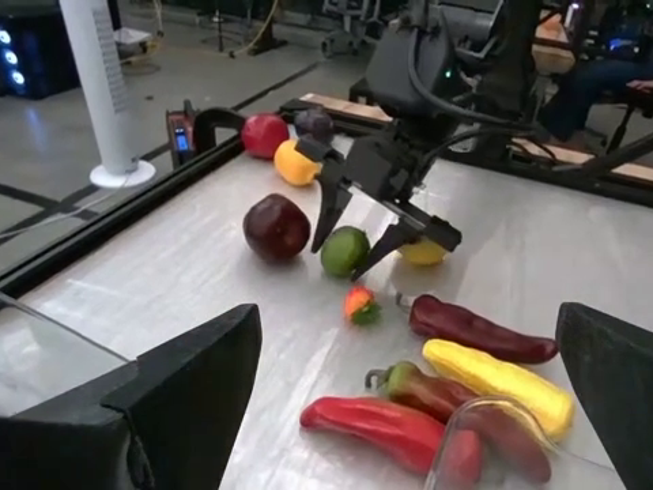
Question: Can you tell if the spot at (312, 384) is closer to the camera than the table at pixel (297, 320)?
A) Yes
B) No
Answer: A) Yes

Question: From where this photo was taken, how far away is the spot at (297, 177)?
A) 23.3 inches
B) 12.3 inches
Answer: A) 23.3 inches

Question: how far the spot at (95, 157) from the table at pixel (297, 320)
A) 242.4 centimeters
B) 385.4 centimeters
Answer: A) 242.4 centimeters

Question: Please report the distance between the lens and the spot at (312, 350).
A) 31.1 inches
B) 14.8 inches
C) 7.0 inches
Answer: B) 14.8 inches

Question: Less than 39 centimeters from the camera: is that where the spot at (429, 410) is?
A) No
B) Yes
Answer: B) Yes

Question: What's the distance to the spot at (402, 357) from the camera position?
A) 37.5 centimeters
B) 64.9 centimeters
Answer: A) 37.5 centimeters

